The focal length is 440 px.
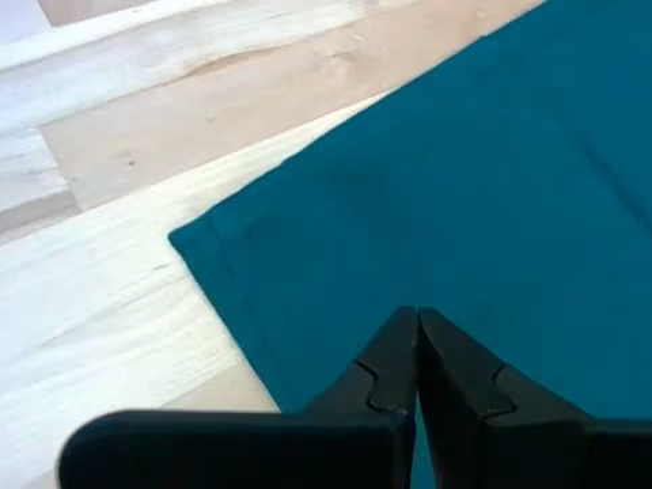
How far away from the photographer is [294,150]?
9.36 inches

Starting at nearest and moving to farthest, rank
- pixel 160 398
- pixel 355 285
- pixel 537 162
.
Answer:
1. pixel 160 398
2. pixel 355 285
3. pixel 537 162

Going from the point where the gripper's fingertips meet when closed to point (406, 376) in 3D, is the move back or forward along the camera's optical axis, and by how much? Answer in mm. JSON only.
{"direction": "back", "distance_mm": 39}

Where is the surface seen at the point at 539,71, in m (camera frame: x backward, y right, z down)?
(-0.279, 0.142, -0.115)

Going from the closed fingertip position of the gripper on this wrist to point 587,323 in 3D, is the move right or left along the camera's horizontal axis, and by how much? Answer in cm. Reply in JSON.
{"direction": "right", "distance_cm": 12.9}

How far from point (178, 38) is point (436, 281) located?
0.189 m

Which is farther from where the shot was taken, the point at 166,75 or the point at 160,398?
the point at 166,75

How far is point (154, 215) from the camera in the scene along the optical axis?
8.59 inches

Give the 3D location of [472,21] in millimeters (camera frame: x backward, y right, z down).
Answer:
(-281, 96, -147)

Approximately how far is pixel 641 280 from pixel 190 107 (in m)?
0.280

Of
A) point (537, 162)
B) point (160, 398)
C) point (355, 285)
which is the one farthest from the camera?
point (537, 162)

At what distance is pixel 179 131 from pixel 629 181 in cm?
27.4

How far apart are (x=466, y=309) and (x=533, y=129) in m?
0.126

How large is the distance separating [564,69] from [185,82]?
0.241 metres

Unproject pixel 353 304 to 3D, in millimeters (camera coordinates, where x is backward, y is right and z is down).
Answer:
(-220, 14, 30)

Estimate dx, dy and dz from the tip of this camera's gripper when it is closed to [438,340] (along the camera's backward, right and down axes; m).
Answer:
(0.025, 0.000, -0.002)

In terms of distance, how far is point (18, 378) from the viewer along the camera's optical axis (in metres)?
0.193

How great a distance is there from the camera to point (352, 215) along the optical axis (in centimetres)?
23.2

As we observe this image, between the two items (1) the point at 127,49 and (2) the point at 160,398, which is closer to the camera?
(2) the point at 160,398

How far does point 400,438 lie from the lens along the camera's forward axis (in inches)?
1.42

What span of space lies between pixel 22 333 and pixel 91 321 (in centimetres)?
2.6

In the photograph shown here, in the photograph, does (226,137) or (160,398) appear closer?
(160,398)

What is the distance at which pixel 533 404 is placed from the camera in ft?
0.190

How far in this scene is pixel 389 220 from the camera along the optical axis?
0.235 meters

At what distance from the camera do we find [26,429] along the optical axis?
0.189 metres

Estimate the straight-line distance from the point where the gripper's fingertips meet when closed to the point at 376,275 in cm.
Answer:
11.9

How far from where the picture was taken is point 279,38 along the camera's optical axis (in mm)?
253
